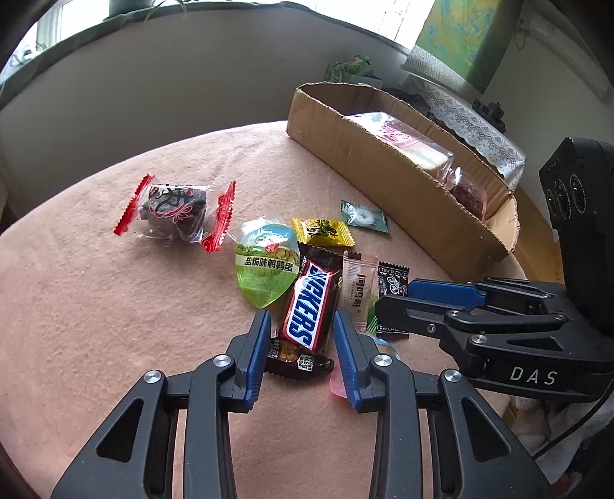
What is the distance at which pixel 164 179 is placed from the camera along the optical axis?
17.7cm

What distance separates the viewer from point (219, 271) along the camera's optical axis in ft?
0.477

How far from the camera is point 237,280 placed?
144mm

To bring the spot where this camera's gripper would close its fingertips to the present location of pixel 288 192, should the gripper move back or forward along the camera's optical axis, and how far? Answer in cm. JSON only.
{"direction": "forward", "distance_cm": 6.6}

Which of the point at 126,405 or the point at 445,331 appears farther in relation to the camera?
the point at 445,331

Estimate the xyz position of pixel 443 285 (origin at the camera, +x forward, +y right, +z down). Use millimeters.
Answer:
(141, 98, 20)

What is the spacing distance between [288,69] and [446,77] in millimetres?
1081

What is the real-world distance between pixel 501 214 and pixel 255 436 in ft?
1.086

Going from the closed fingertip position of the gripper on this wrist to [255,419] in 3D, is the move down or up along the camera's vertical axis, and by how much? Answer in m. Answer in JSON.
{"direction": "down", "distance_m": 0.052}

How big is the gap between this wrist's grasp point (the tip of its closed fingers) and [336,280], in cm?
3.0

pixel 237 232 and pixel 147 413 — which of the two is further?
pixel 237 232

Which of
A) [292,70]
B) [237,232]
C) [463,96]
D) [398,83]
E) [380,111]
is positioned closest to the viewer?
[237,232]

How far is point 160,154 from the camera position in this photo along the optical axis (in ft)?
0.631

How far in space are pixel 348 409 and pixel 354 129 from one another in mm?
204

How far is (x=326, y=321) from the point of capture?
0.127m

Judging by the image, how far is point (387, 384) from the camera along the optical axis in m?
0.065

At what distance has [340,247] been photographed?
0.178m

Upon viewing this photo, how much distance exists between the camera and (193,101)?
500 mm

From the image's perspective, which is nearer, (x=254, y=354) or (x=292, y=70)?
(x=254, y=354)

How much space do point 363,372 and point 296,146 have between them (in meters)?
0.234

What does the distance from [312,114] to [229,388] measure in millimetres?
226

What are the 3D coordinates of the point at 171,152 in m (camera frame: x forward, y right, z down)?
(0.198, -0.133, -0.105)

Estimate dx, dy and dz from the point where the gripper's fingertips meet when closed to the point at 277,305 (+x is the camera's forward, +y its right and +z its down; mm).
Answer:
(8, -15, -5)

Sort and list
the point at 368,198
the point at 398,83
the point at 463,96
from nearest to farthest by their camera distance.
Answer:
the point at 368,198
the point at 398,83
the point at 463,96

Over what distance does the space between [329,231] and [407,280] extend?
0.069 metres

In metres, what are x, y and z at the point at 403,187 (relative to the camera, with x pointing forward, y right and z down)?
(0.174, 0.082, -0.055)

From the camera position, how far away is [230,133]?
0.232 metres
